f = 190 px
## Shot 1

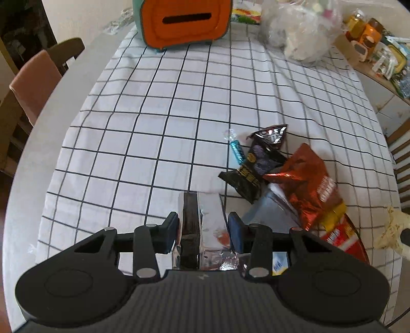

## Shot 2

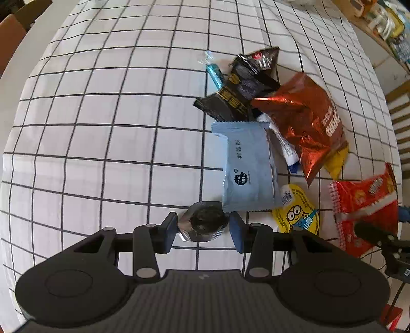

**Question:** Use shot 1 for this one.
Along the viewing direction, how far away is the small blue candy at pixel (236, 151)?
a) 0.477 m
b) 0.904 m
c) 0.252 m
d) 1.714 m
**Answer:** c

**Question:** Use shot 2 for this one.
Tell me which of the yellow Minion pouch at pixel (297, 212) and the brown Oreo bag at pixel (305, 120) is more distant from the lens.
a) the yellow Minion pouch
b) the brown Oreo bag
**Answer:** a

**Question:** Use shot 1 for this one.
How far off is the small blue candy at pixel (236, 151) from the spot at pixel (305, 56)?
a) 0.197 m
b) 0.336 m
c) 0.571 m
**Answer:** b

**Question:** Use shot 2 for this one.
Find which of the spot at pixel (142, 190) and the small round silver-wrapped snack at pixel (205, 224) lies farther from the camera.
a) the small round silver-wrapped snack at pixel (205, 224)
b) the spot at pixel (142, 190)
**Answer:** b

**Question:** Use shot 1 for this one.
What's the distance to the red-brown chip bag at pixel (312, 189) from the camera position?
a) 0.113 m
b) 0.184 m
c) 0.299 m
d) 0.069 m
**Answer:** b

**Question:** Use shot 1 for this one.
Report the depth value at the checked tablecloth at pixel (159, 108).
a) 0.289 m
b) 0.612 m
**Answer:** a

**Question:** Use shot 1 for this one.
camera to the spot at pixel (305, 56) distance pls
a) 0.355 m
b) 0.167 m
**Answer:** a

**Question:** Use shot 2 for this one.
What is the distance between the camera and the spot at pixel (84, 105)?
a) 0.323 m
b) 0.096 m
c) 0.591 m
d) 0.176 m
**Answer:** d

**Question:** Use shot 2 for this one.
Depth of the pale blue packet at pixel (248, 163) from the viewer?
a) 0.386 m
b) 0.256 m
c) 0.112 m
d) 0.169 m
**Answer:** d

